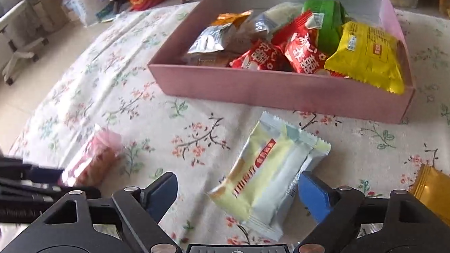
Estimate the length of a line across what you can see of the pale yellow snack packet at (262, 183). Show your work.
True span ≈ 8.1 cm
Endpoints: (240, 223), (296, 126)
Span in the image = √((296 - 240)² + (223 - 126)²) = 112 px
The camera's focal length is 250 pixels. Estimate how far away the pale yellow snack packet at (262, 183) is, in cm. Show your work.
Distance = focal length · true span / span in the image = 250 · 8.1 / 112 = 18.1 cm
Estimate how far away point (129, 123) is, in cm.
26.3
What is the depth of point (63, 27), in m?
1.828
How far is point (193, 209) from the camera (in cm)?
18.2
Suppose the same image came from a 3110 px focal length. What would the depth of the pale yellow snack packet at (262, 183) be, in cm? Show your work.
Distance = focal length · true span / span in the image = 3110 · 8.1 / 112 = 224.9 cm
